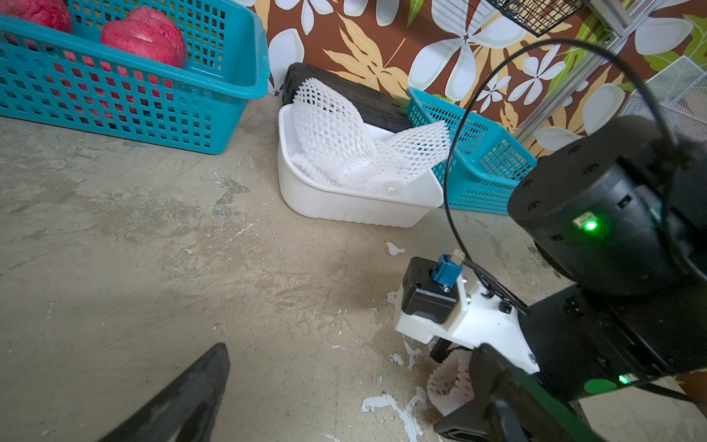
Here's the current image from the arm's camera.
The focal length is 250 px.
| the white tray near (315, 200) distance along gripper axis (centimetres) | 19.8 |
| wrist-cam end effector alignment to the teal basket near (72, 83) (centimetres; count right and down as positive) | [-24.0, -8.9] |
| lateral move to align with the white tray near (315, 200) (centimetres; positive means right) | -4.1 |
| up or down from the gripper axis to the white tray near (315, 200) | down |
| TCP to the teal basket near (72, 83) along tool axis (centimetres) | 17.6 |
